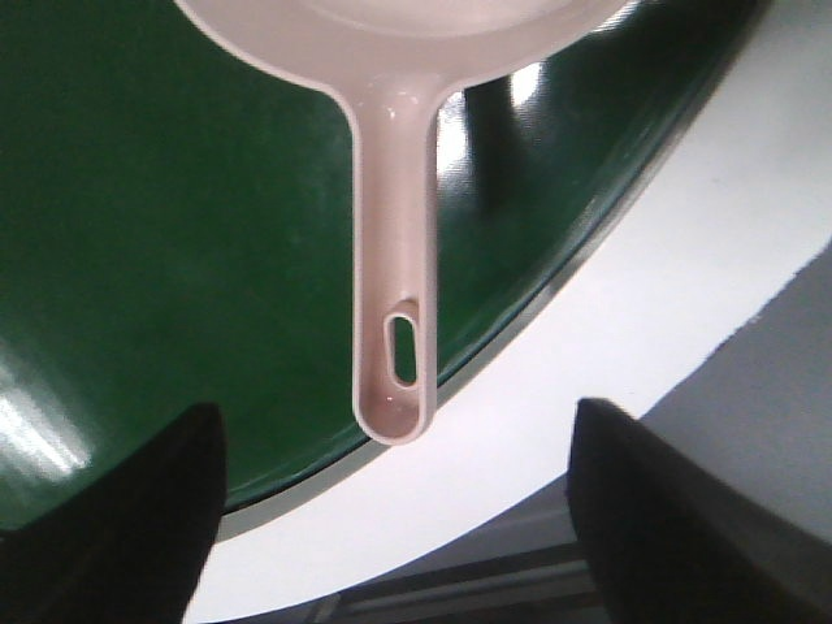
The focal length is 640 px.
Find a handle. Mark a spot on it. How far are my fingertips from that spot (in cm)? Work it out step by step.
Where the fingertips would meet: pixel (401, 443), depth ≈ 12.0 cm
Handle: pixel (394, 120), depth ≈ 23.1 cm
Ahead = object depth − fingertip depth = 23.1 − 12.0 = 11.1 cm
Right of the fingertips ≈ -0.2 cm
Down from the fingertips ≈ -8.9 cm
Total distance = √(ahead² + right² + down²) = √(11.1² + (-0.2)² + (-8.9)²) = 14.2 cm
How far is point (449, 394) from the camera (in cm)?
29.7
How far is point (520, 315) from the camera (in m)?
0.282
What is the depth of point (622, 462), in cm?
9.8
